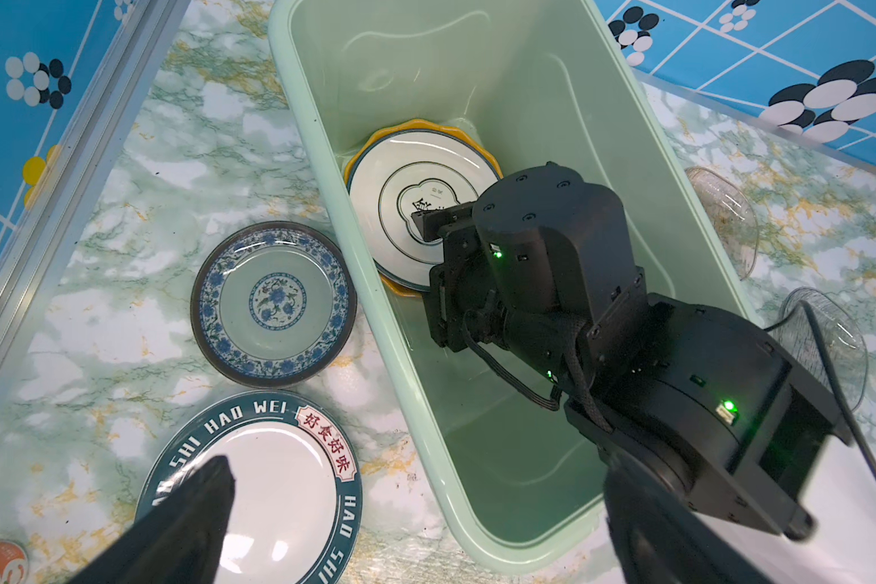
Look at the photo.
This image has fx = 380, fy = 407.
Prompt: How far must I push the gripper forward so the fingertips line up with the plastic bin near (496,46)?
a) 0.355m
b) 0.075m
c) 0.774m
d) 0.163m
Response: a

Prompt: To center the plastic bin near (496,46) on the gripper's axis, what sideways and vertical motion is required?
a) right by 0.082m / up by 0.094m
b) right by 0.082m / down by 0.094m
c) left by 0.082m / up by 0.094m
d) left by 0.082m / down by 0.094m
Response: a

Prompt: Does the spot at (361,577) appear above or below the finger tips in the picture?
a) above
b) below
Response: b

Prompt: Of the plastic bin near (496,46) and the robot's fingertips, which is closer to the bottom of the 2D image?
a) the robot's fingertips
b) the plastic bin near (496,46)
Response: a

